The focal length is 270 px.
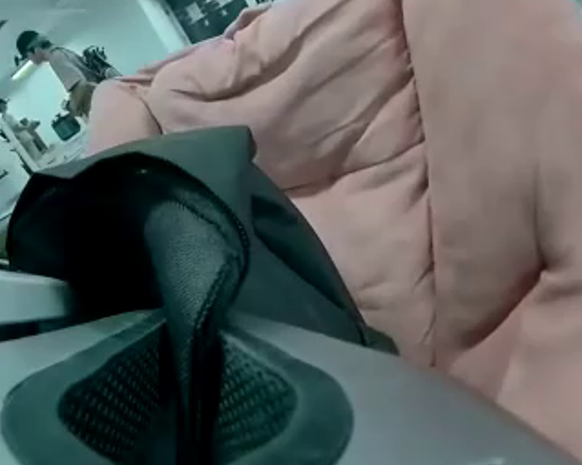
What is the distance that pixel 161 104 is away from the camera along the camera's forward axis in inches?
13.62

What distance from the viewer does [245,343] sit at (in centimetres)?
8.9

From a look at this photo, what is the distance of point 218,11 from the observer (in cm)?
401.0

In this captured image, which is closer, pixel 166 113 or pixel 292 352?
pixel 292 352

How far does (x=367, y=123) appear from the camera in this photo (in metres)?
0.288

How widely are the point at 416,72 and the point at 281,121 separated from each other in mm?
151

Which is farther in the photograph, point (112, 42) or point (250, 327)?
point (112, 42)

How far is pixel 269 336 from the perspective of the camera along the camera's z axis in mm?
93

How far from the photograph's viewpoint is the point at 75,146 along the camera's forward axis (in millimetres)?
2012

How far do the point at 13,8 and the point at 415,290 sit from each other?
4.749 meters

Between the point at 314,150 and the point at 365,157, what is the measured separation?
5.7 centimetres

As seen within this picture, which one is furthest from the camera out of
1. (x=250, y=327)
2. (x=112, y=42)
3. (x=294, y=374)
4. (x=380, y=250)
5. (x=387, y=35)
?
(x=112, y=42)

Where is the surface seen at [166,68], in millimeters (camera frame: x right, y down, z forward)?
(-174, -250, 339)

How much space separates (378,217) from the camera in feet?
1.048

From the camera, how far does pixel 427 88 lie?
24.8cm

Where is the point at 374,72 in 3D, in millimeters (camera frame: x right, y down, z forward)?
(96, -156, 265)

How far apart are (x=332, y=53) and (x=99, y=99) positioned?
1.317ft
